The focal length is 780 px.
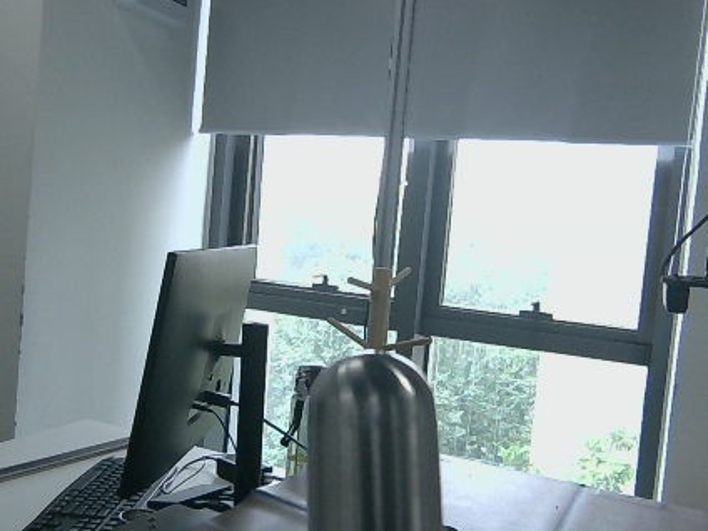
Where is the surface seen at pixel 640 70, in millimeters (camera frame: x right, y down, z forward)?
(867, -590, 2397)

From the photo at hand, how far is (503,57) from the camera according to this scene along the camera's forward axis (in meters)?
2.550

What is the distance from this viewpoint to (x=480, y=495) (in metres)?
1.228

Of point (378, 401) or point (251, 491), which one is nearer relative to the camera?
point (378, 401)

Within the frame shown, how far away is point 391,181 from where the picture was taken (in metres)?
1.435

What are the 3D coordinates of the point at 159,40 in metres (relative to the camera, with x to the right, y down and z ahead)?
(-0.695, -0.803, 2.754)

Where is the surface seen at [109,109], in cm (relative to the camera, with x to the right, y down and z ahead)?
(-81.4, -52.0, 255.9)

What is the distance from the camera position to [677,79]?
7.746ft

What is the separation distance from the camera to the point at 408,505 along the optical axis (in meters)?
0.130

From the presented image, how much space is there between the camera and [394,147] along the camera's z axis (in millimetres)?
1433

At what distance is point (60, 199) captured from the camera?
240.1cm

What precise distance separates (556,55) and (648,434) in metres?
1.282

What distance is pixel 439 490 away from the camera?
0.137 meters

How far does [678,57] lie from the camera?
235.7cm

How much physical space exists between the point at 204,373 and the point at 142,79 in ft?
5.842

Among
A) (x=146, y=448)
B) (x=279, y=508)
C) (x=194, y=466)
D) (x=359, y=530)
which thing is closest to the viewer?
(x=359, y=530)

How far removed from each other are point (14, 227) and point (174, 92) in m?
0.853

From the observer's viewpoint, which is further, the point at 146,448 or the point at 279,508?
the point at 279,508

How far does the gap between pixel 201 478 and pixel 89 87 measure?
151.4cm

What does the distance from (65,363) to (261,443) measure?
1.471m

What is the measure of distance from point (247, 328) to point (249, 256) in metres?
0.198

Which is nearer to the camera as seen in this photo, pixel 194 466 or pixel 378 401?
pixel 378 401

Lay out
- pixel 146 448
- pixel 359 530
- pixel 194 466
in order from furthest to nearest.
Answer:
pixel 194 466 > pixel 146 448 > pixel 359 530
